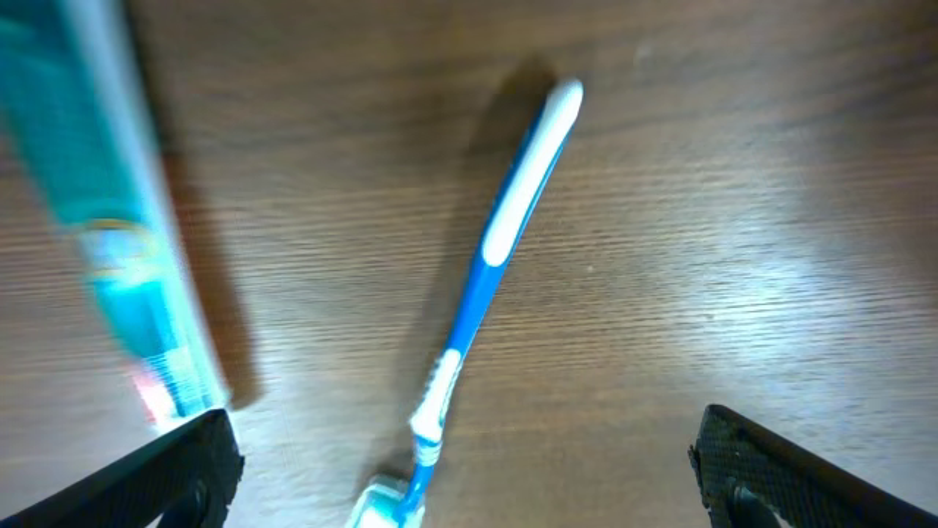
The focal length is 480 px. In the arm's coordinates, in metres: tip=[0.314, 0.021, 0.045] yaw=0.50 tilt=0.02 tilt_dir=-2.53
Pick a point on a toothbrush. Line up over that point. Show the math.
Toothbrush: pixel (548, 132)
Going straight down, the gripper lands at: (470, 310)
Gap right in the picture ≈ 0.018 m
Gap up in the picture ≈ 0.050 m
Picture right, in the arm's axes = (cos(yaw), sin(yaw)) = (cos(0.50), sin(0.50)) = (0.878, 0.479)
Picture up, in the arm's axes = (-sin(yaw), cos(yaw)) = (-0.479, 0.878)
Move = gap right × picture right + gap up × picture up = 0.018 × (0.878, 0.479) + 0.050 × (-0.479, 0.878) = (-0.008, 0.053) m
Target = tip + move = (0.314, 0.021) + (-0.008, 0.053) = (0.306, 0.074) m
Length of the move = √((-0.008)² + 0.053²) = 0.054 m
Lined up before moving (within 0.02 m)? 0.054 ≥ 0.02, so no
